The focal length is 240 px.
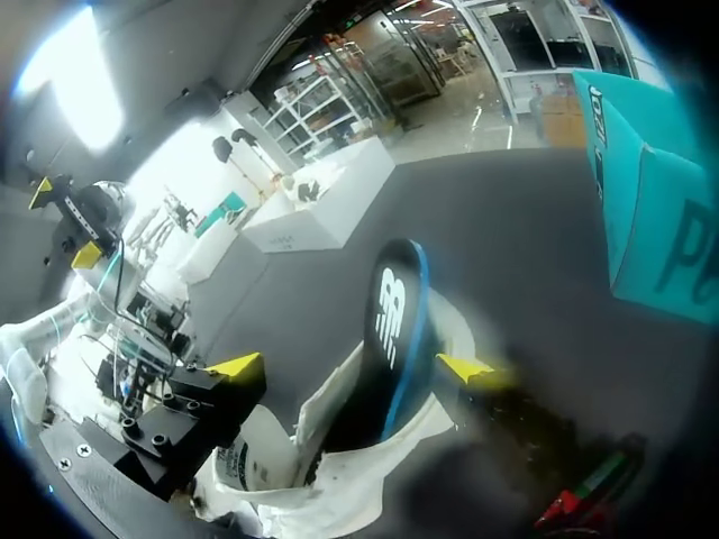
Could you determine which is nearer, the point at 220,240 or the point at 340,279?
the point at 340,279

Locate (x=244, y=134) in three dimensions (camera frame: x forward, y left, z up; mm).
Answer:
(3874, 2182, 2774)

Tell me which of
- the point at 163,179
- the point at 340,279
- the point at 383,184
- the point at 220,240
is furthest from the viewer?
the point at 163,179

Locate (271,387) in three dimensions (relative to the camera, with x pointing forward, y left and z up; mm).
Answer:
(316, 123, -179)

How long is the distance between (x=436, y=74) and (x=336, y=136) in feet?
8.218

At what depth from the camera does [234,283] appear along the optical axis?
70.3cm

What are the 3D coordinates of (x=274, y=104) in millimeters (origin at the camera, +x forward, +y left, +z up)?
(3966, 1650, 3545)

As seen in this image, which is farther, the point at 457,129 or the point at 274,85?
the point at 274,85

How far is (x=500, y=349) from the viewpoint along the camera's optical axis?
0.590 ft

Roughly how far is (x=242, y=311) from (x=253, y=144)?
4738mm

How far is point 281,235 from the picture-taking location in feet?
1.721

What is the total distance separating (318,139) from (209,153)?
2.156 meters

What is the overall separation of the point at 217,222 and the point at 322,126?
3195 mm

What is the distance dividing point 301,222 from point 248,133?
4.859m

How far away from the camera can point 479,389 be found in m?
0.071

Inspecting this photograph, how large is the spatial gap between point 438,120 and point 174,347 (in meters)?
4.328

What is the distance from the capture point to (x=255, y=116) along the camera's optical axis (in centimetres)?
397.4

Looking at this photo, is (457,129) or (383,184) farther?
(457,129)

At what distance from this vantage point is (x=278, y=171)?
4510mm

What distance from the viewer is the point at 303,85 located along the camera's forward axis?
3205mm

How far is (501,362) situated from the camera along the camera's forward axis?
172mm

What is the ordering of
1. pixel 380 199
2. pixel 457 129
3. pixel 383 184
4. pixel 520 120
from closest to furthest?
pixel 380 199
pixel 383 184
pixel 520 120
pixel 457 129

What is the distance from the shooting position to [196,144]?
334.4cm
